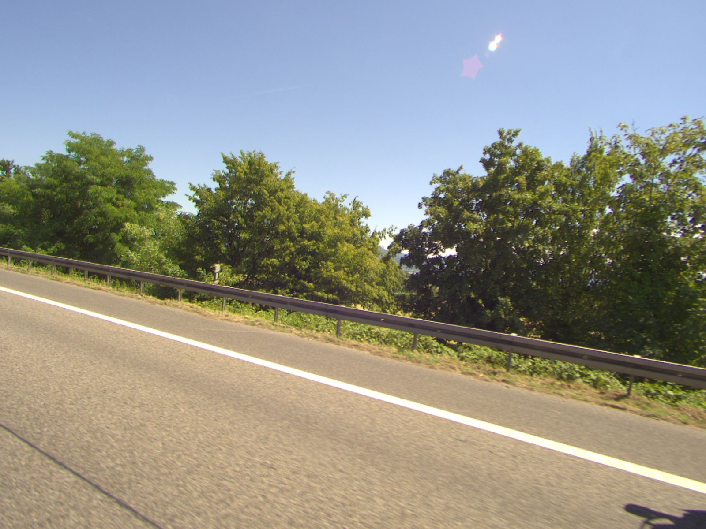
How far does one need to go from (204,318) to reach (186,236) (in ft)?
26.4

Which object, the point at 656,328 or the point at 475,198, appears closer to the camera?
the point at 656,328

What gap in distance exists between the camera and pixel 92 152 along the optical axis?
26967 mm

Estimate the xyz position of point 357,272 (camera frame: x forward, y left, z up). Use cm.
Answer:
(1916, -17, -35)

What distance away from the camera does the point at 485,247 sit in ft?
44.2

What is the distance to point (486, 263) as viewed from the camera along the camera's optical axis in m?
16.2

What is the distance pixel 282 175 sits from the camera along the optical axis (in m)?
20.6

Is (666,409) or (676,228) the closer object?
(666,409)

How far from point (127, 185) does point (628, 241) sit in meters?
28.0

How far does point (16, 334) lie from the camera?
6.61 meters

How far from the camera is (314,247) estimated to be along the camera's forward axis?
60.9ft

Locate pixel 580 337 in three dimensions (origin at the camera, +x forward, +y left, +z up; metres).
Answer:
(12.60, -6.56, -2.02)

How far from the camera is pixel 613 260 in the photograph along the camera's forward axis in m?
13.3

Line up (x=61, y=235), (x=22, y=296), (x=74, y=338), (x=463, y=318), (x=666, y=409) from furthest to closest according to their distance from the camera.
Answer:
(x=61, y=235) > (x=463, y=318) > (x=22, y=296) > (x=666, y=409) > (x=74, y=338)

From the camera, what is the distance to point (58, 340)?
651 cm

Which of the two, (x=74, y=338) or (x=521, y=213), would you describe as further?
(x=521, y=213)

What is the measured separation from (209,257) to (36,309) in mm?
8858

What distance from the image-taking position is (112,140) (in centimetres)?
2659

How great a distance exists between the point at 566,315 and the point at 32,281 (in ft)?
58.3

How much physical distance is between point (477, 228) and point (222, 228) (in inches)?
408

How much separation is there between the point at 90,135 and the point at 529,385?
92.4 ft

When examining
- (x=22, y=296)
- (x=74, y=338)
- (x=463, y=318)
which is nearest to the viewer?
(x=74, y=338)

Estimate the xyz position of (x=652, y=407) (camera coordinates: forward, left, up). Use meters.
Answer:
(7.20, -4.94, -2.28)
